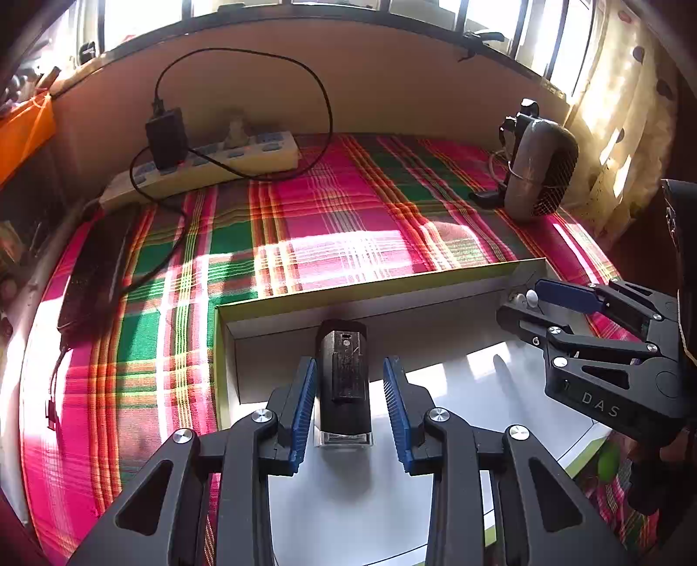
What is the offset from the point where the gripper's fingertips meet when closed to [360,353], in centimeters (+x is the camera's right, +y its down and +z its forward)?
(0.6, -0.6, 0.3)

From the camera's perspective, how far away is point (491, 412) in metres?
0.137

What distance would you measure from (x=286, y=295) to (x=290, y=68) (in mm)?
345

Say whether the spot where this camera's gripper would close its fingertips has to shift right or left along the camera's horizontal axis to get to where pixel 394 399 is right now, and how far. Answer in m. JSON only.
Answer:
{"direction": "right", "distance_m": 0.017}

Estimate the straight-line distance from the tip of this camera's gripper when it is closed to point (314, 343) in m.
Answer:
0.031

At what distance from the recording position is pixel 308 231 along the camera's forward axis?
215mm

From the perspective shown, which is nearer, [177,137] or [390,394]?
[390,394]

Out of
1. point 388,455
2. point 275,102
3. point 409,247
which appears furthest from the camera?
point 275,102

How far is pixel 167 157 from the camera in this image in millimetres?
228

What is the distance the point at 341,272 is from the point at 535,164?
238mm

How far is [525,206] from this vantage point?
245 millimetres

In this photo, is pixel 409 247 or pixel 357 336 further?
pixel 409 247

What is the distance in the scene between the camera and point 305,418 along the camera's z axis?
0.088 m

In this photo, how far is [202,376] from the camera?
135mm

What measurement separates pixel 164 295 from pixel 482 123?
0.577m

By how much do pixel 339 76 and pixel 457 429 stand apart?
1.398 feet

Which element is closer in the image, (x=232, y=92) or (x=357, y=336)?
(x=357, y=336)

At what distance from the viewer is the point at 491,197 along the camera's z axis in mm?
284

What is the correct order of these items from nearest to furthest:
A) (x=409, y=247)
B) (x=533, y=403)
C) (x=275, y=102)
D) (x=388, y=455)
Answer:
(x=388, y=455) < (x=533, y=403) < (x=409, y=247) < (x=275, y=102)

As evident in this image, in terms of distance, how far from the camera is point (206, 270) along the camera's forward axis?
0.593 ft

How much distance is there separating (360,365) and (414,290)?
0.198 feet

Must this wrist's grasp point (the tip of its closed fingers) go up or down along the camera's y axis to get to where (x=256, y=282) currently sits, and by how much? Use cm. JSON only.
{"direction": "up", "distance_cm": 4.4}

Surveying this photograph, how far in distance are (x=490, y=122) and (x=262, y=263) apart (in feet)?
1.708

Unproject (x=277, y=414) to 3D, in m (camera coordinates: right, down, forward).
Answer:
(-0.023, 0.039, 0.081)

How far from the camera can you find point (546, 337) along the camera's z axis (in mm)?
115

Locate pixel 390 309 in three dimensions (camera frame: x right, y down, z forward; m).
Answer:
(0.027, 0.009, 0.170)

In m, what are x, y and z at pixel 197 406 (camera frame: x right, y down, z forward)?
(-0.085, 0.062, 0.124)
